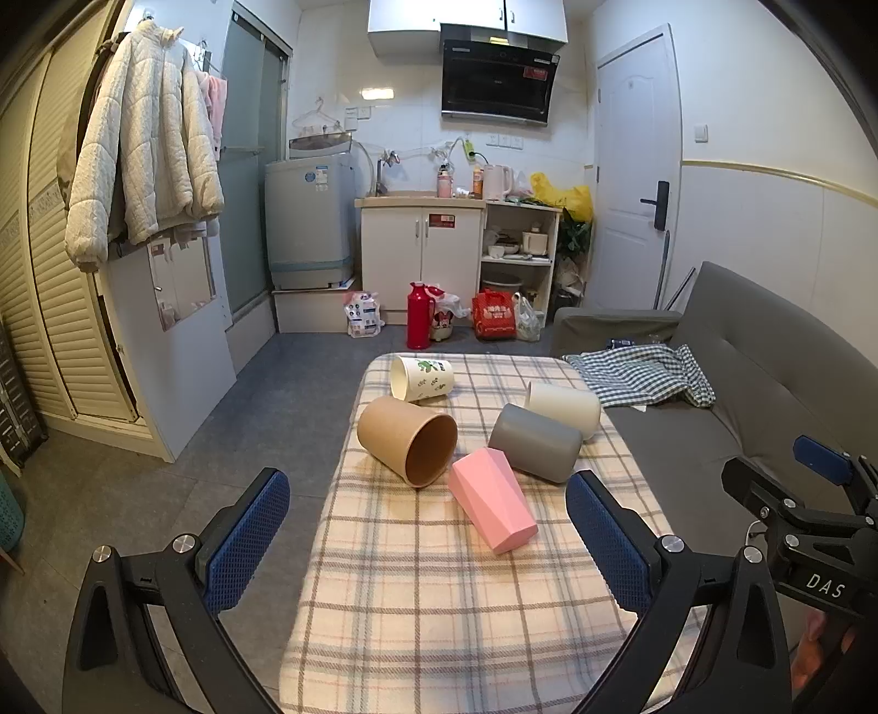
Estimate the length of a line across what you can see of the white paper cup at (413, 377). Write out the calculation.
Physical size ≈ 10.0 cm
Edges: (389, 379), (454, 375)
Size in pixels = √((454 − 389)² + (379 − 375)²) = 65 px
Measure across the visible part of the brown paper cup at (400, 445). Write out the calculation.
Physical size ≈ 7.6 cm
Edges: (386, 467), (425, 408)
Size in pixels = √((425 − 386)² + (467 − 408)²) = 71 px
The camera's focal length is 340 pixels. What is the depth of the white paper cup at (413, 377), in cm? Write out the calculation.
Depth = focal length × physical size ÷ size in pixels = 340 × 10.0 ÷ 65 = 52.3 cm
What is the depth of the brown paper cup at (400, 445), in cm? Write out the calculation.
Depth = focal length × physical size ÷ size in pixels = 340 × 7.6 ÷ 71 = 36.4 cm
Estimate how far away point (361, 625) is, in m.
0.227
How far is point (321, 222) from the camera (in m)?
1.699
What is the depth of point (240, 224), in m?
1.481
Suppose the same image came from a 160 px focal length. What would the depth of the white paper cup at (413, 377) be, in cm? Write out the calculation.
Depth = focal length × physical size ÷ size in pixels = 160 × 10.0 ÷ 65 = 24.6 cm
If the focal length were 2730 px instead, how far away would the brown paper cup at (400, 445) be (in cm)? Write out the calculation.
Depth = focal length × physical size ÷ size in pixels = 2730 × 7.6 ÷ 71 = 292.2 cm
